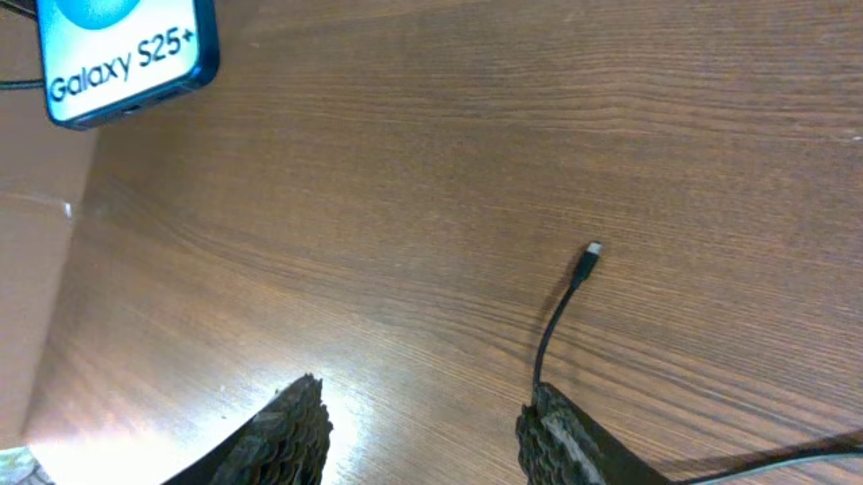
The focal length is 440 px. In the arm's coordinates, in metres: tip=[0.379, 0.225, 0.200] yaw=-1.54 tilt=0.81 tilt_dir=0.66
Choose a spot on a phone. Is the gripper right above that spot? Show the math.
Phone: pixel (130, 49)
Where the gripper would land: (605, 355)
Offset right in the picture ≈ -0.101 m
Offset up in the picture ≈ 0.106 m
Picture right, in the arm's axes = (cos(yaw), sin(yaw)) = (cos(-1.54), sin(-1.54)) = (0.031, -1.000)
Picture up, in the arm's axes = (-sin(yaw), cos(yaw)) = (1.000, 0.031)
Move = offset right · picture right + offset up · picture up = -0.101 · (0.031, -1.000) + 0.106 · (1.000, 0.031) = (0.103, 0.104) m
Goal = tip + move = (0.379, 0.225) + (0.103, 0.104) = (0.482, 0.329) m
Length of the move = √(0.103² + 0.104²) = 0.146 m
Lined up (within 0.02 m)? 0.146 ≥ 0.02, so no
